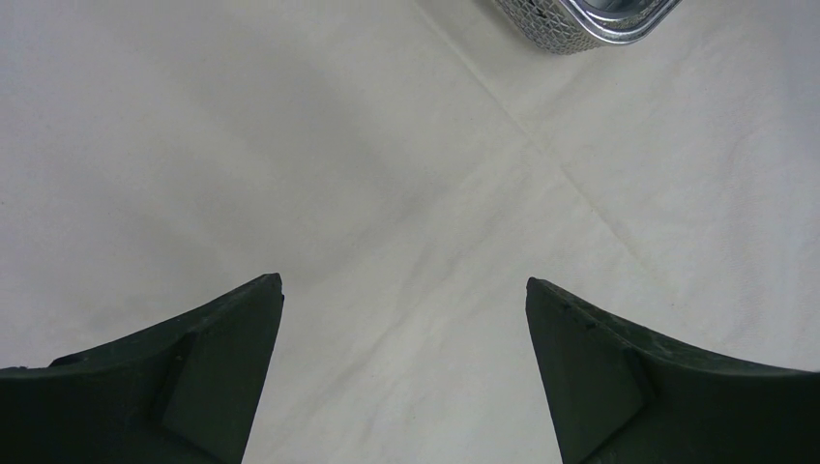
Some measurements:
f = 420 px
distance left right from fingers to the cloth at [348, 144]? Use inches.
Should be 1.4 in left.
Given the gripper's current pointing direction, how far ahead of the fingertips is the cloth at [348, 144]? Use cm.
I'd say 12.9 cm.
